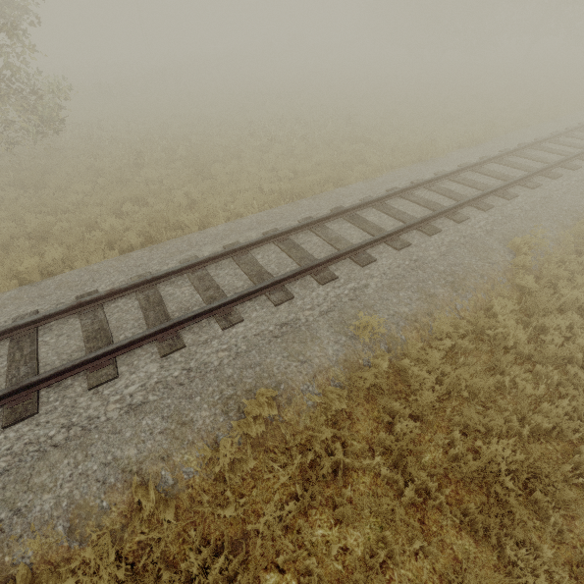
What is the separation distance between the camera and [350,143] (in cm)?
1481

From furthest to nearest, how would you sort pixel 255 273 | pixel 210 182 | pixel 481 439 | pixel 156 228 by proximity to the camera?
pixel 210 182, pixel 156 228, pixel 255 273, pixel 481 439

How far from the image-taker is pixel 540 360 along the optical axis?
18.3ft

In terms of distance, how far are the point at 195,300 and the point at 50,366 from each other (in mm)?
2532

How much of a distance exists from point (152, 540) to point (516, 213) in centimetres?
1038

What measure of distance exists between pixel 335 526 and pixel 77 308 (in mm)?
5648

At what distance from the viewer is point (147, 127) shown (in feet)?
59.6

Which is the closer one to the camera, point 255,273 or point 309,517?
point 309,517

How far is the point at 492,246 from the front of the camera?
7503 millimetres

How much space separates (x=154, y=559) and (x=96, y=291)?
483 cm

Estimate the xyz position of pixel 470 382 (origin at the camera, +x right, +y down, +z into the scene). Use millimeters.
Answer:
(2780, 1404, 5008)

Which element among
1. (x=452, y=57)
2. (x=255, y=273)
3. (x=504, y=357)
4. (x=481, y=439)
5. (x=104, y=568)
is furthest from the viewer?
(x=452, y=57)

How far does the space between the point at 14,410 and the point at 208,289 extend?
343 cm

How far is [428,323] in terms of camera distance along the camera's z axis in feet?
19.6

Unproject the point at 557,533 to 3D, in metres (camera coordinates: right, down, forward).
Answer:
(3.15, 2.86, 3.87)

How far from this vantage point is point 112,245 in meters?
9.07

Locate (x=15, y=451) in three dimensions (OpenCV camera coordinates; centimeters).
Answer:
(-365, 209, 407)

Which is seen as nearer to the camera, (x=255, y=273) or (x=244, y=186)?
(x=255, y=273)

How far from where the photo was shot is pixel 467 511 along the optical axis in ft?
13.0

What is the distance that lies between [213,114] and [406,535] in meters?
23.8

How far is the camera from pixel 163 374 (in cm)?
489
